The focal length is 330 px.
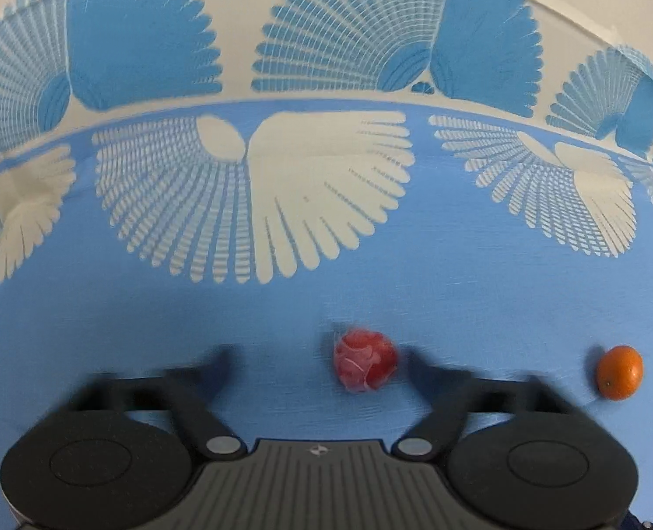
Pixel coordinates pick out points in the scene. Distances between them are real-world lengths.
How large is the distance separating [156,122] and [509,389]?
28.7 cm

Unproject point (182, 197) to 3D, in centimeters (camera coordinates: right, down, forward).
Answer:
(-10.2, -4.9, 21.3)

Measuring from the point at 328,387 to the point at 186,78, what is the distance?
24.0 cm

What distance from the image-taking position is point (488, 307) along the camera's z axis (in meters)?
0.182

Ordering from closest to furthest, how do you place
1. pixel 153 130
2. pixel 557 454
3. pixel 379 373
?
pixel 557 454 → pixel 379 373 → pixel 153 130

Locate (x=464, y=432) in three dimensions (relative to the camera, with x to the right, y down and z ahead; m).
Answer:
(0.033, 0.039, 0.065)

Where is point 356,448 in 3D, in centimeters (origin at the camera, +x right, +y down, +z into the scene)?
(0.6, 3.8, 6.0)

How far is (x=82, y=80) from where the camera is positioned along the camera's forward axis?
0.175 meters

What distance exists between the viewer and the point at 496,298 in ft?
0.606

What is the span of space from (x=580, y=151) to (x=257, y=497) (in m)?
0.410

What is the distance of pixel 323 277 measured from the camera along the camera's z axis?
19.0 centimetres

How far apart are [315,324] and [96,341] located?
140 mm

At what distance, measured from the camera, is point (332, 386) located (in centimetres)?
15.9

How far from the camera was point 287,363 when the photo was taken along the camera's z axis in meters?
0.165

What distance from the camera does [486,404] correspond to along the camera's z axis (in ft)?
0.263

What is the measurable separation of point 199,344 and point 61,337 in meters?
0.108

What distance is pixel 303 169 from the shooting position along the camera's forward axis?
22.7cm

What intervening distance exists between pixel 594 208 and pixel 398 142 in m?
0.204

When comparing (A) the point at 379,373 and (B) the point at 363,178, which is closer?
(A) the point at 379,373

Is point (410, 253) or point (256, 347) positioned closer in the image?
point (256, 347)

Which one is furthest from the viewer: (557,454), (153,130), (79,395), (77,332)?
(153,130)

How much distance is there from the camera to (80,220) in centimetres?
20.5

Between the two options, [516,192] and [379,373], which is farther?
[516,192]
